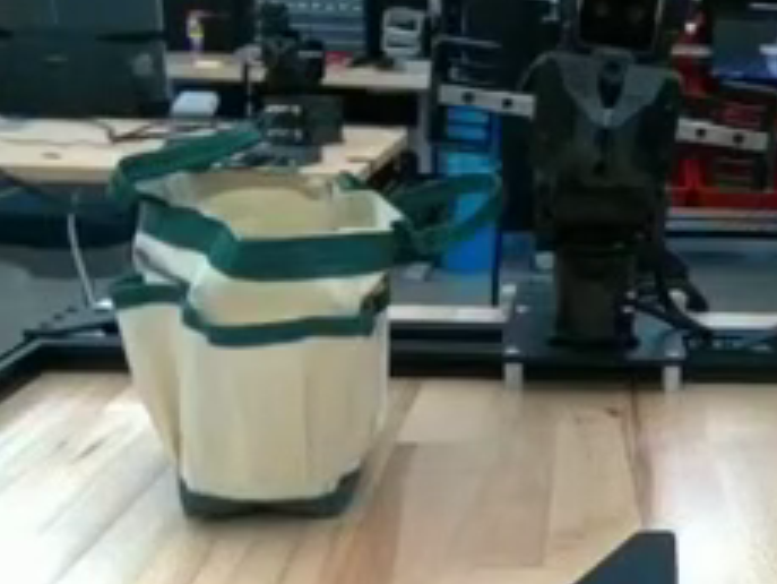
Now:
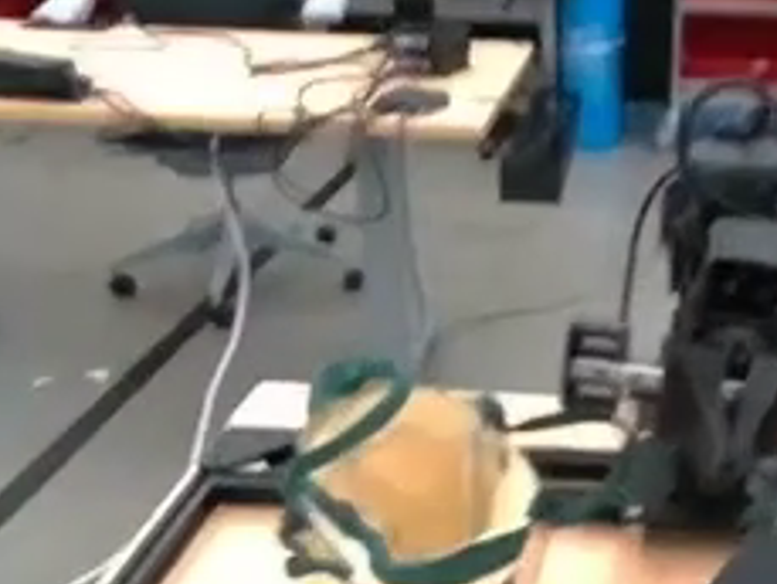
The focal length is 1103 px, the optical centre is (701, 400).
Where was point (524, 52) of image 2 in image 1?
[398, 134]
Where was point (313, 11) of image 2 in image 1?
[182, 108]
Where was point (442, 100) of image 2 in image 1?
[314, 157]
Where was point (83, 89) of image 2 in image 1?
out of view
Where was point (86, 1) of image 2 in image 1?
out of view
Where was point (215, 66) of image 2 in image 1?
[75, 138]
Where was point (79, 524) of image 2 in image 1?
out of view
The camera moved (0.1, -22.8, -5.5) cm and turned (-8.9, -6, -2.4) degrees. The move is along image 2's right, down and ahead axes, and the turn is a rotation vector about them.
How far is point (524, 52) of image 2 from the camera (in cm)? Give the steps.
Same point in image 1: (398, 134)
Lens distortion: small
With the camera's turn undone = (398, 134) rotated by (8.9, 6, 2.4) degrees = (522, -58)
Disparity in y = -58 - 52 = -110 px
Pixels from centre = -58 - 400 = -458 px
Depth = (focal length * move down - pixels from centre * move ahead) / disparity = (1103 * (-22.8) - (-458) * (-5.5)) / (-110) = (-25148.4 - 2519) / (-110) = -27667.4 / (-110) = 251.5 cm
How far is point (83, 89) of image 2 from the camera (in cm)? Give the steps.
Same point in image 1: out of view, so can't triangulate
Depth: about 198.9 cm
